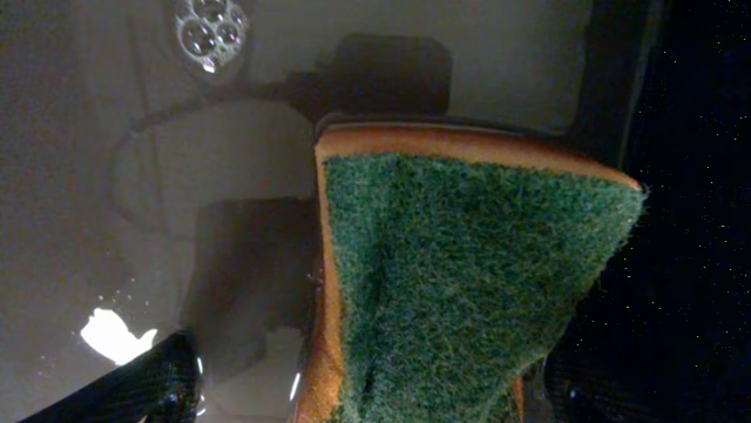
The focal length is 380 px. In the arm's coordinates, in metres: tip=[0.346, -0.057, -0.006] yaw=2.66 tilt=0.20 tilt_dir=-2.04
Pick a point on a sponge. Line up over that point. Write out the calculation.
Sponge: at (469, 294)
Going straight down, the gripper lands at: (373, 347)
Gap right in the image: about 0.020 m
Gap up in the image: about 0.020 m
Image right, in the arm's axes = (cos(yaw), sin(yaw)) = (cos(2.66), sin(2.66)) = (-0.886, 0.463)
Image up, in the arm's axes = (-sin(yaw), cos(yaw)) = (-0.463, -0.886)
Move = gap right * image right + gap up * image up = 0.020 * (-0.886, 0.463) + 0.020 * (-0.463, -0.886) = (-0.027, -0.008) m
Target = tip + move = (0.346, -0.057) + (-0.027, -0.008) = (0.319, -0.065) m
Length of the move = sqrt((-0.027)^2 + (-0.008)^2) = 0.028 m
Lined up before the move (within 0.02 m)? 0.028 >= 0.02, so no
